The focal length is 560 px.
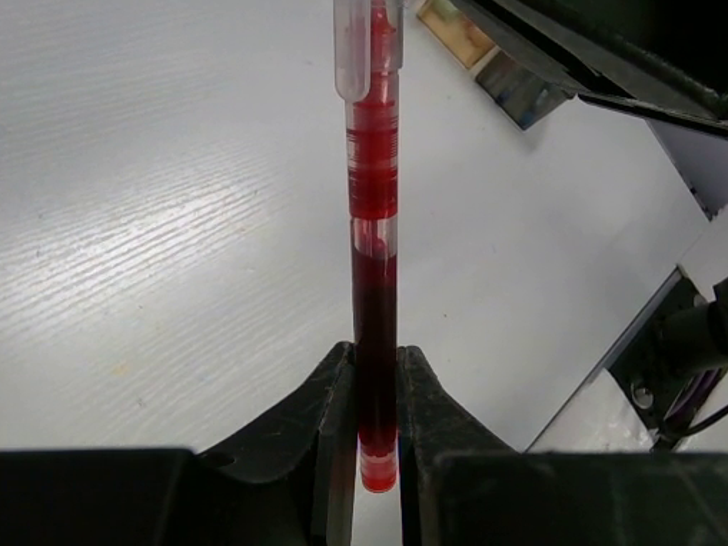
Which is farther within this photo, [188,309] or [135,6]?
[135,6]

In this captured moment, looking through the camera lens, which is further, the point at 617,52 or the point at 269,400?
the point at 269,400

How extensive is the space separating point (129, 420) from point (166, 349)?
0.142ft

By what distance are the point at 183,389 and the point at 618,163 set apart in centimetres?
53.2

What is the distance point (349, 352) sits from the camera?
13.4 cm

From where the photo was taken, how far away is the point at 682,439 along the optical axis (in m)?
0.516

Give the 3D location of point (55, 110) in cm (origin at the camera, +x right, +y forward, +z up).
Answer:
(-18.1, 34.1, 9.5)

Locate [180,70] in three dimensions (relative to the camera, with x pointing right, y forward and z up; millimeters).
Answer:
(-124, 392, 137)

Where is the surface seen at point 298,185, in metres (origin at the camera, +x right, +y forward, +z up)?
(-0.046, 0.405, 0.062)

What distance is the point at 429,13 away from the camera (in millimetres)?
532

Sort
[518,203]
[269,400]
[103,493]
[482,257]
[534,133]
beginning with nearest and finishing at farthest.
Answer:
[103,493] < [269,400] < [482,257] < [518,203] < [534,133]

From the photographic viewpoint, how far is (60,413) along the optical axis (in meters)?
0.289

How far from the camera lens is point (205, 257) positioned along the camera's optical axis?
354 mm

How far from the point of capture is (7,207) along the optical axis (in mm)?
311

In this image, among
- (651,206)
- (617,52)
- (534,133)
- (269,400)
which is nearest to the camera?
(617,52)

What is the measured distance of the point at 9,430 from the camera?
0.276 m

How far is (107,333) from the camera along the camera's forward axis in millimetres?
313

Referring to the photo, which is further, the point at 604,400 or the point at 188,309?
the point at 604,400

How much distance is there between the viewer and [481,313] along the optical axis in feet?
1.469

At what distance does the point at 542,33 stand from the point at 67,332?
0.287 m

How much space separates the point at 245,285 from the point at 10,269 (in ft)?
0.407

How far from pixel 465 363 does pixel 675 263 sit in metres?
0.348

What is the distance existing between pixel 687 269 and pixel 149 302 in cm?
57.1
